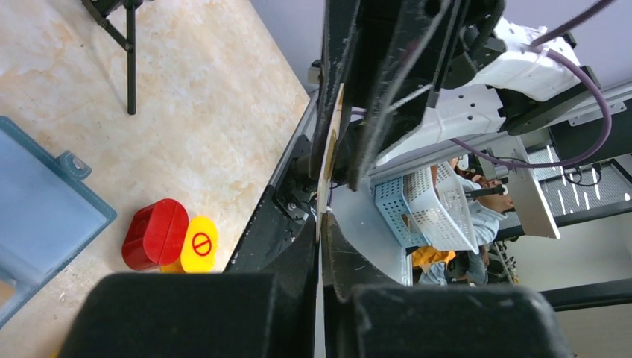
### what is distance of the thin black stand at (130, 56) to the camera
about 315 mm

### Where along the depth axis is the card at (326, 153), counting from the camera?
about 134 mm

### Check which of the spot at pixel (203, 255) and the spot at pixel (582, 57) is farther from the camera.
the spot at pixel (582, 57)

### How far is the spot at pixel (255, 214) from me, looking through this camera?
about 454 mm

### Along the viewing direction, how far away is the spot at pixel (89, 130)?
about 291 mm

